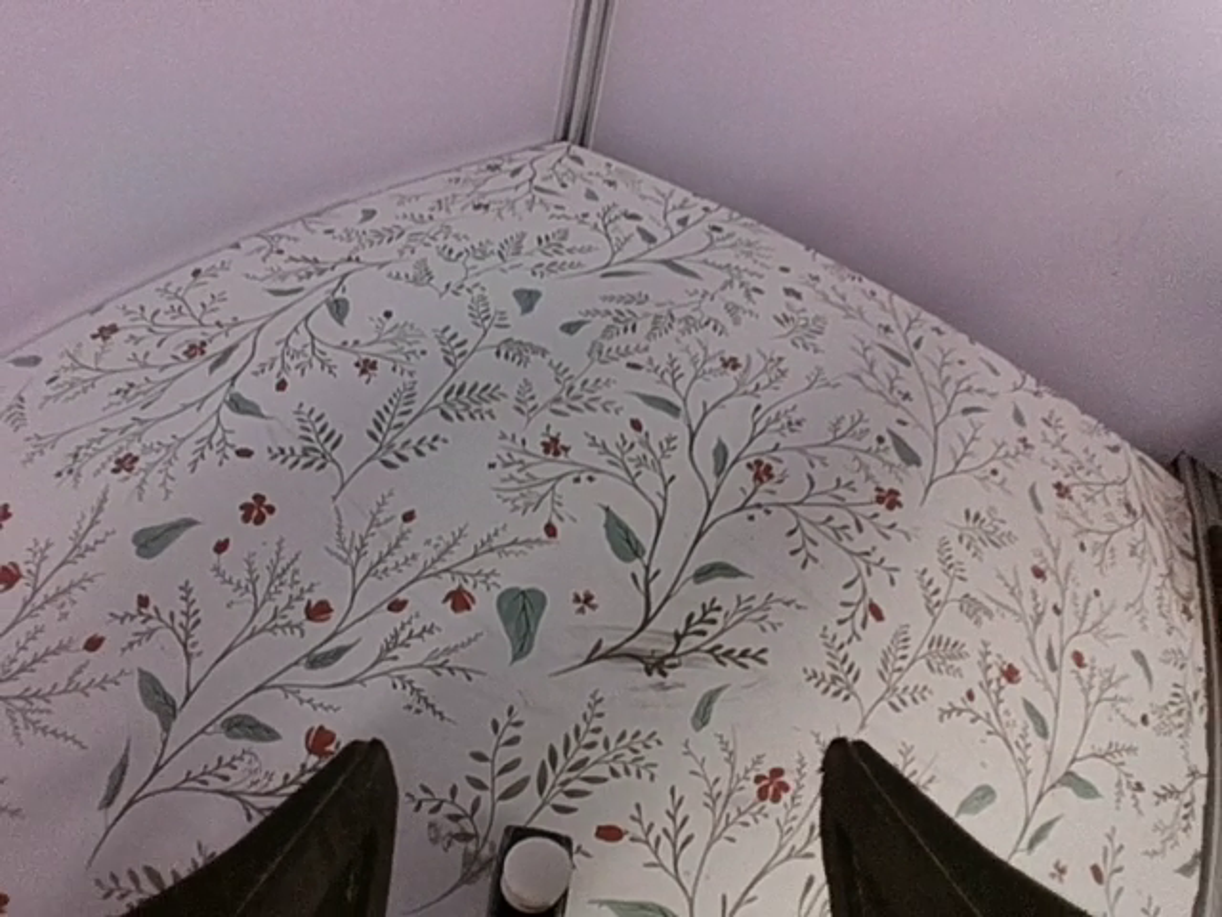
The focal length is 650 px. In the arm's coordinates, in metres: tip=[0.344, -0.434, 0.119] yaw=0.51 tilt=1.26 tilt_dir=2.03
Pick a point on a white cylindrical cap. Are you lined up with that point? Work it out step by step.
White cylindrical cap: at (537, 870)
Where the gripper would land if lowered straight down: (566, 845)
Gap right in the picture ≈ -0.006 m
Gap up in the picture ≈ -0.007 m
Picture right, in the arm's axes = (cos(yaw), sin(yaw)) = (cos(0.51), sin(0.51)) = (0.873, 0.488)
Picture up, in the arm's axes = (-sin(yaw), cos(yaw)) = (-0.488, 0.873)
Move = gap right · picture right + gap up · picture up = -0.006 · (0.873, 0.488) + (-0.007) · (-0.488, 0.873) = (-0.002, -0.009) m
Target = tip + move = (0.344, -0.434) + (-0.002, -0.009) = (0.342, -0.443) m
Distance to move = √((-0.002)² + (-0.009)²) = 0.009 m
Lined up (within 0.02 m)? 0.009 < 0.02, so yes
